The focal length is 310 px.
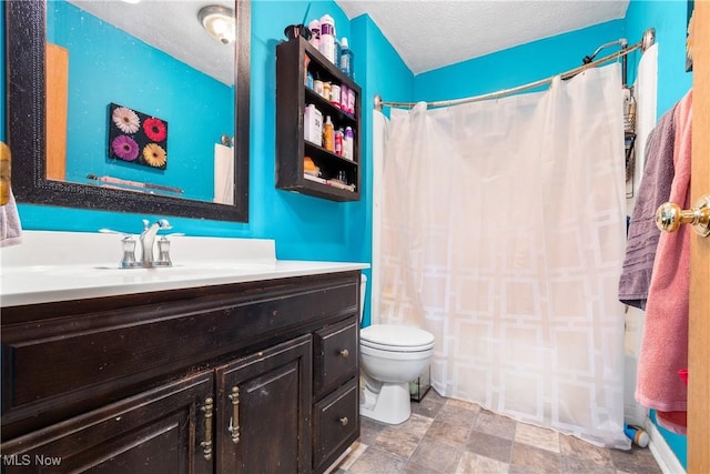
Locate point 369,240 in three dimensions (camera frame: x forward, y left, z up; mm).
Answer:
(2133, -102, -23)

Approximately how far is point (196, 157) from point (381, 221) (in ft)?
3.93

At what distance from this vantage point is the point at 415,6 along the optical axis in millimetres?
1989

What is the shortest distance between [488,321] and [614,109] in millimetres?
1272

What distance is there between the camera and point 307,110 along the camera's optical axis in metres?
1.59

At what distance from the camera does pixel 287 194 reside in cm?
164

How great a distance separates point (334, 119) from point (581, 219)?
1.44 m

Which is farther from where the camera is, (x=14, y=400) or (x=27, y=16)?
(x=27, y=16)

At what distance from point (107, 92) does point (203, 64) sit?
407 millimetres

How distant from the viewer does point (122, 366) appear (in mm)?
596

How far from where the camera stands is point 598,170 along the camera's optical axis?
62.1 inches

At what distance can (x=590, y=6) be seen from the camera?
6.44 ft

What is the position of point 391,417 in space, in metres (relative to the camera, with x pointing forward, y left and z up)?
(1.67, -0.19, -0.96)

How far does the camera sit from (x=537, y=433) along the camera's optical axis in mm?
1603

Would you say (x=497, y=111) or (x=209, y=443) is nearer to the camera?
(x=209, y=443)

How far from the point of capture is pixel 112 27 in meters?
1.03

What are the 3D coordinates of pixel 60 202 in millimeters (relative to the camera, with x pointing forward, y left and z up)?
(889, 835, 97)

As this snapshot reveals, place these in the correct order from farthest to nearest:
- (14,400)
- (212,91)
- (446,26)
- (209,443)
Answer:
(446,26) > (212,91) > (209,443) > (14,400)

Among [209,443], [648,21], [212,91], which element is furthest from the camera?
[648,21]

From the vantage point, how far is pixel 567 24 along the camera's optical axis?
84.4 inches

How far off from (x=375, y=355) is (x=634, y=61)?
2197 millimetres

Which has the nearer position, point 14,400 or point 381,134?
point 14,400

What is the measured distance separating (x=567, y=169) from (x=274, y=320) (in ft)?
5.48
